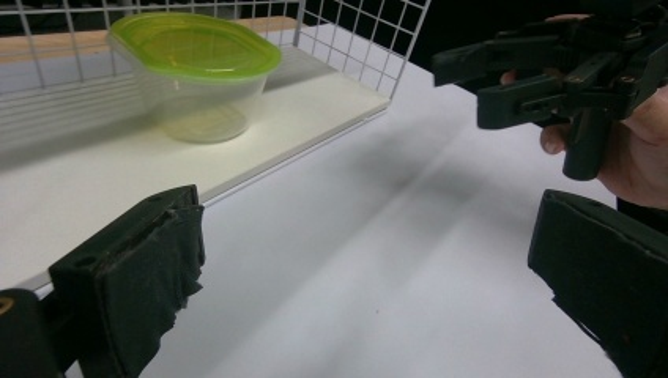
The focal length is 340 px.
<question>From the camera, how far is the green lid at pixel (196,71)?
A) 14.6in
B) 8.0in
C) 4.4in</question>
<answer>B</answer>
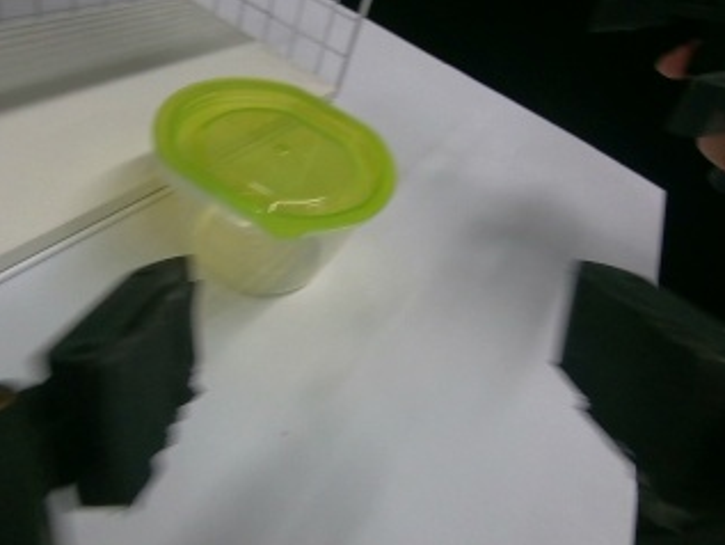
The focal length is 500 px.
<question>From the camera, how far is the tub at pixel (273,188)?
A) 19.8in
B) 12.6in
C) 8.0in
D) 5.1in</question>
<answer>C</answer>
